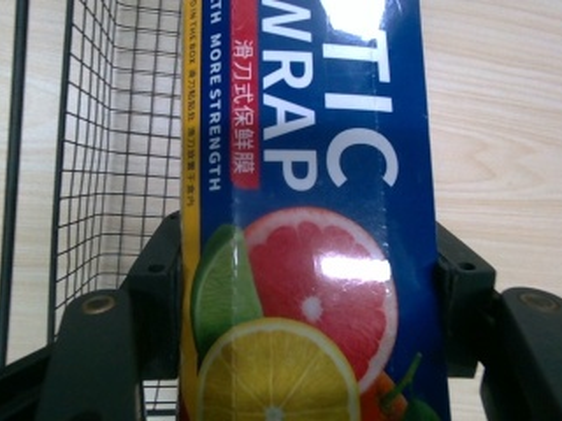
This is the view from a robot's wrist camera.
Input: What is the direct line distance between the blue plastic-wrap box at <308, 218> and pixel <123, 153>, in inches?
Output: 7.8 inches
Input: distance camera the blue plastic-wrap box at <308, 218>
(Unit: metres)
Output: 0.076 metres
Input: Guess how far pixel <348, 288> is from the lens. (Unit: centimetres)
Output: 7.5 centimetres
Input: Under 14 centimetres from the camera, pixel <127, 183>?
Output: No
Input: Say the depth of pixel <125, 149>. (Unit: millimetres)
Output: 238 millimetres
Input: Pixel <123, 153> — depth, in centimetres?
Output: 23.8 centimetres
